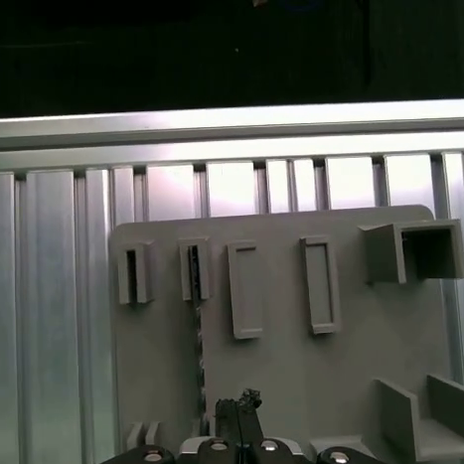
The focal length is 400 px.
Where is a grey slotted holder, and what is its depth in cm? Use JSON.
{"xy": [321, 312], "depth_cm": 23.7}
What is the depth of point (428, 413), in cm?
23.9
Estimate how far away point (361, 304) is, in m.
0.247
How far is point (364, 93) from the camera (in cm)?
105.0
